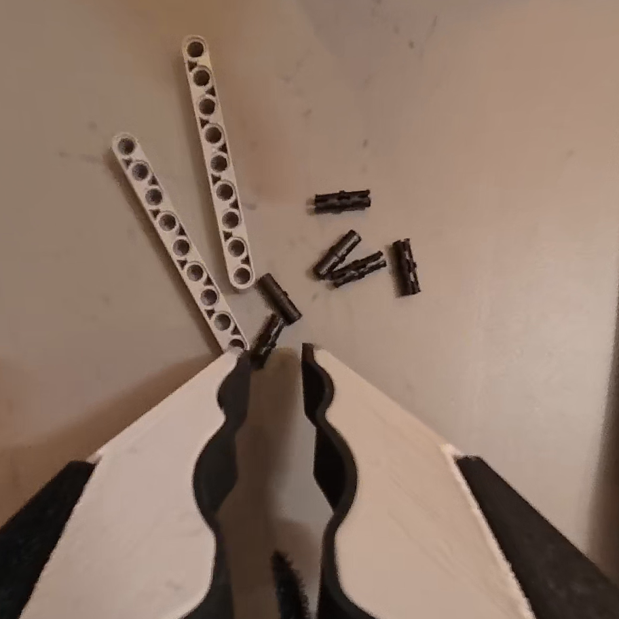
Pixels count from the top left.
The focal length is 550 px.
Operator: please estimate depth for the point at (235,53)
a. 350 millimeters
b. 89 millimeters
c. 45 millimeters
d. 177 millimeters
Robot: d
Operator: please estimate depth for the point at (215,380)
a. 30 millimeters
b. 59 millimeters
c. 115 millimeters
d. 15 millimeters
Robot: c
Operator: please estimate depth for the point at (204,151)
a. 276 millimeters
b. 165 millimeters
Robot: b
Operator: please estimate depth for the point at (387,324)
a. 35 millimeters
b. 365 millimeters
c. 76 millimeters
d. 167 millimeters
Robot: d
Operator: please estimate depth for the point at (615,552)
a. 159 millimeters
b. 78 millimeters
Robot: a
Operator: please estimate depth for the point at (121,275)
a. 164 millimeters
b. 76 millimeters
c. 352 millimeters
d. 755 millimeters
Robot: a
